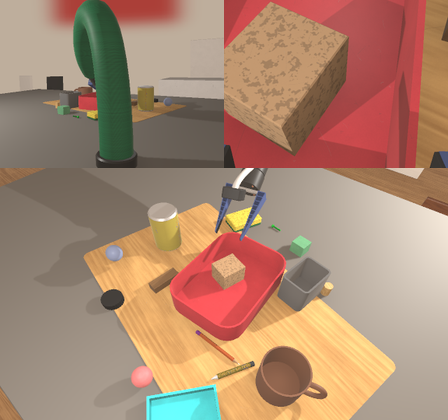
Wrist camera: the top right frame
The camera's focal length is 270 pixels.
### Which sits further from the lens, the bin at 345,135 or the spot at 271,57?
The bin at 345,135

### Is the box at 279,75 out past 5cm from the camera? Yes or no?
Yes

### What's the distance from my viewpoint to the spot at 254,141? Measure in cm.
16.9cm

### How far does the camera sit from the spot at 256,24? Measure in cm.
15.4cm

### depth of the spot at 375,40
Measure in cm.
21.0cm

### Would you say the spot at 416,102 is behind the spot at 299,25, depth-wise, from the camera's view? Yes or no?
No

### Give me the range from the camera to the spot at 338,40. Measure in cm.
14.8cm

